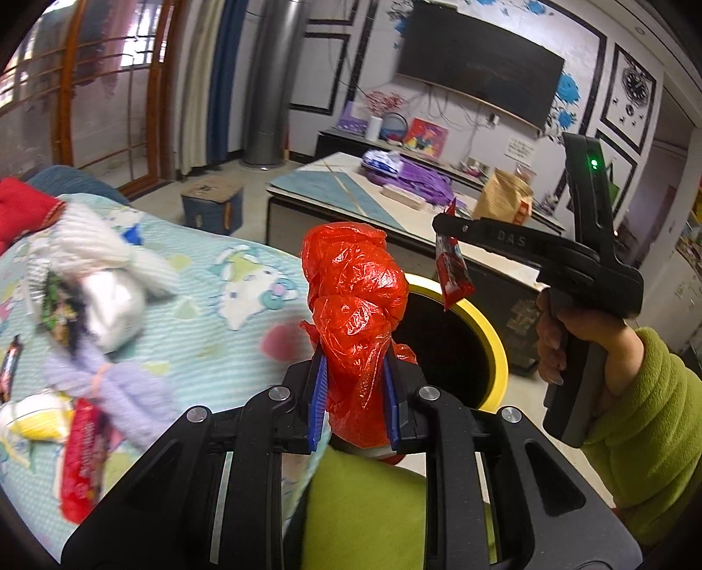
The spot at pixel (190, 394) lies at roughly 0.15 m from the camera.
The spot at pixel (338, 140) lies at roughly 1.77 m from the camera.
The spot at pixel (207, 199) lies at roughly 1.08 m from the camera.
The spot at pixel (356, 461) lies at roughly 0.26 m from the camera.
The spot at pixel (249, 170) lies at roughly 2.06 m from the camera.
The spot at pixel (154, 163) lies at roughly 1.55 m from the camera.
